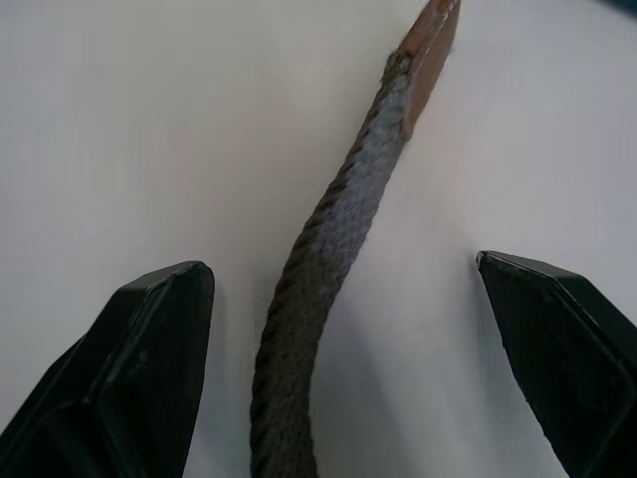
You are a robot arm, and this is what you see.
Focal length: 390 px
Can you tell how far the strap at x=328, y=240 is from the camera?
3.1 in.

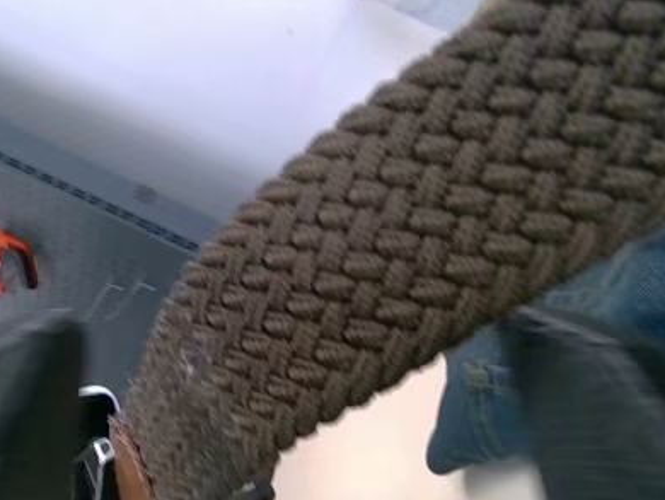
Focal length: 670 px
Can you tell how far the woven strap at x=427, y=244 is from the camera?
3.1 in.

